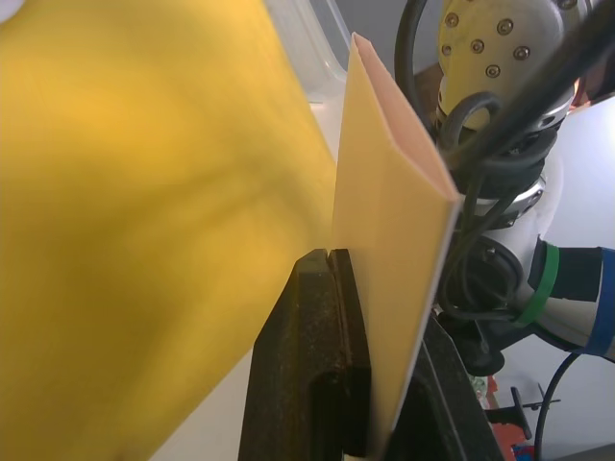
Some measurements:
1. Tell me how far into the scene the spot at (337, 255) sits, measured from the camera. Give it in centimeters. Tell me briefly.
Roughly 7.9 centimetres.
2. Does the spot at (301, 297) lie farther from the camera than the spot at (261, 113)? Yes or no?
No.
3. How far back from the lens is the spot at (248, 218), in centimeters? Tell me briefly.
Close to 22.2 centimetres.
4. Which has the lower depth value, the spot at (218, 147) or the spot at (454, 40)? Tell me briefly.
That's the spot at (454, 40).
